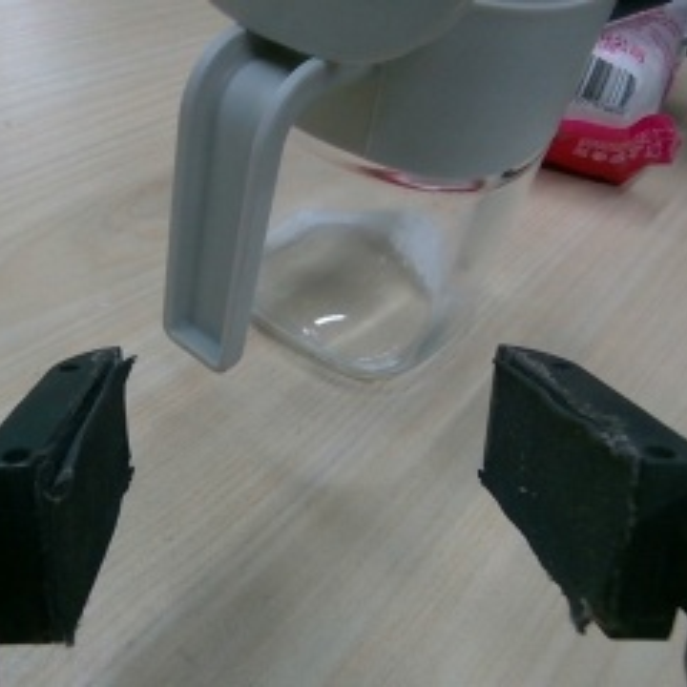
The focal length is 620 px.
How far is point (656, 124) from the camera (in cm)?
27.1
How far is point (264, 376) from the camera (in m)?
0.180
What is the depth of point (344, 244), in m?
0.229
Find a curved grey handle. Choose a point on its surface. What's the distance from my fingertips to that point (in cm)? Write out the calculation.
Where the fingertips would meet: at (313, 384), depth ≈ 11.4 cm
Curved grey handle: at (253, 81), depth ≈ 11.3 cm
Forward = object depth - fingertip depth = 11.3 - 11.4 = -0.1 cm
Right of the fingertips ≈ -1.1 cm
Down from the fingertips ≈ -5.5 cm
Straight-line distance = √(forward² + right² + down²) = √((-0.1)² + (-1.1)² + (-5.5)²) = 5.6 cm
